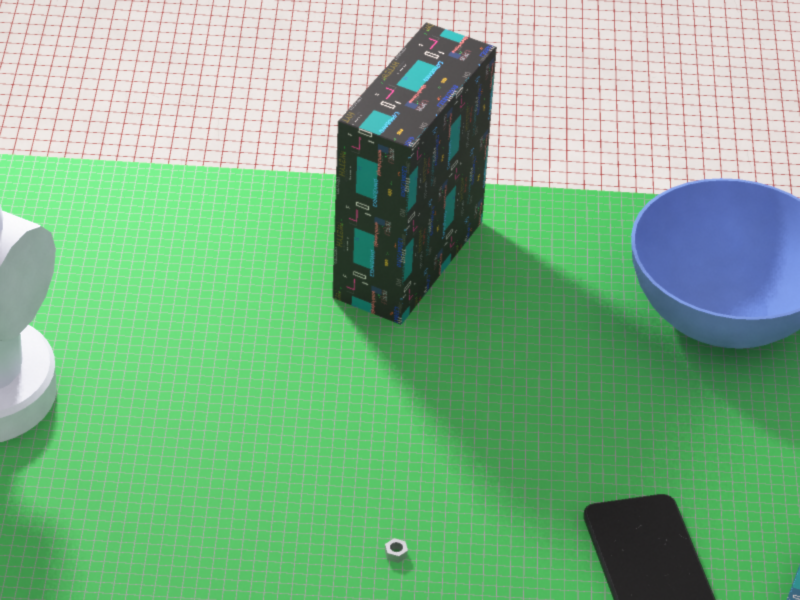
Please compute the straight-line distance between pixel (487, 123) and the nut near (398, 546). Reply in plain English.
That's roughly 0.41 meters.
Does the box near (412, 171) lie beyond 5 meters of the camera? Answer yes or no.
No
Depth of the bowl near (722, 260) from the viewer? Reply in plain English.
I'd say 2.22 meters.
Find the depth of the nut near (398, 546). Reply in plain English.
Roughly 1.97 meters.
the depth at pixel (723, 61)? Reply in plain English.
About 3.64 meters.
